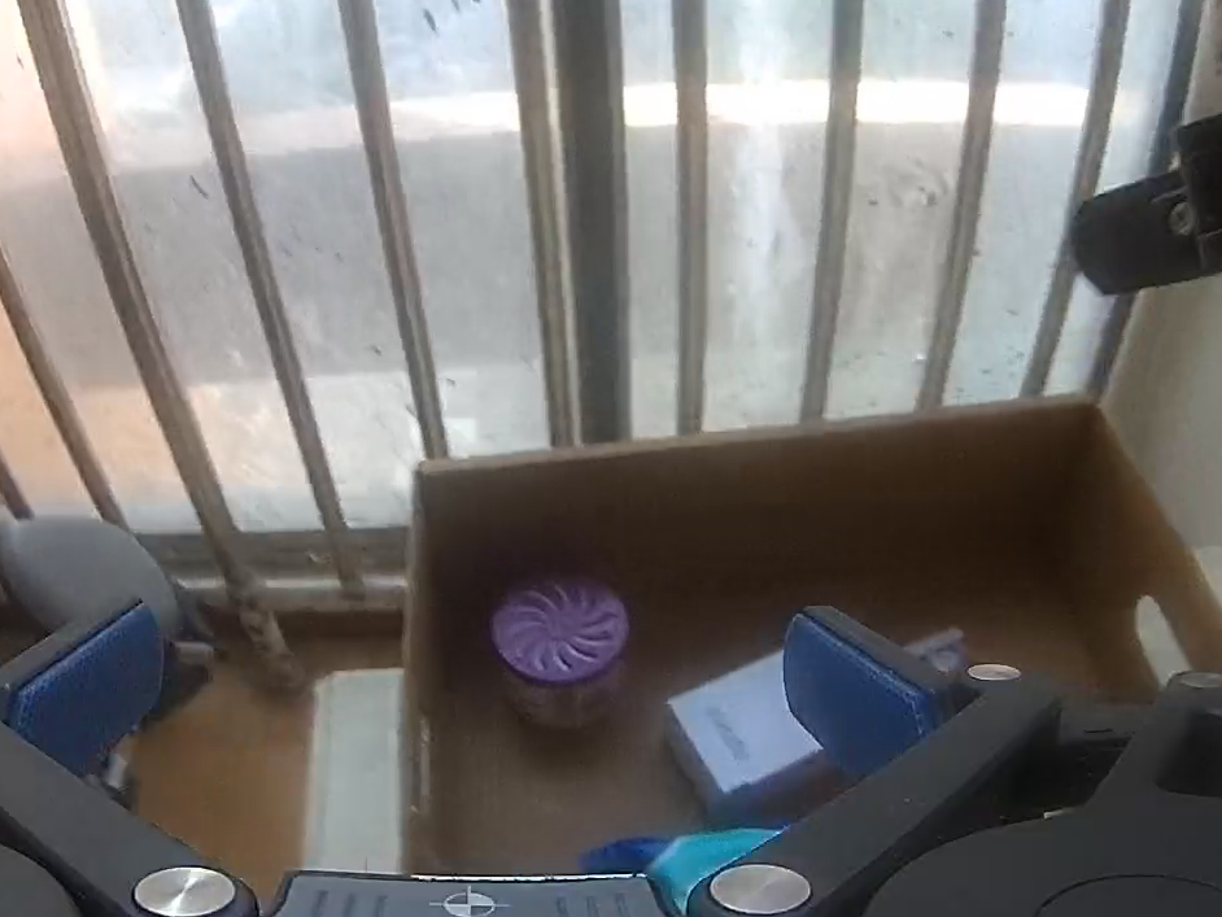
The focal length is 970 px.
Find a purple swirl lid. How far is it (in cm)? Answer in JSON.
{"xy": [568, 627], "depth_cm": 45.0}
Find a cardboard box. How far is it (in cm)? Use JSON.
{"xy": [1015, 527], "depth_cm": 48.3}
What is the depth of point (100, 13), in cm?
64.6
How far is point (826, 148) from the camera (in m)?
0.689
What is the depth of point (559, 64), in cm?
66.9
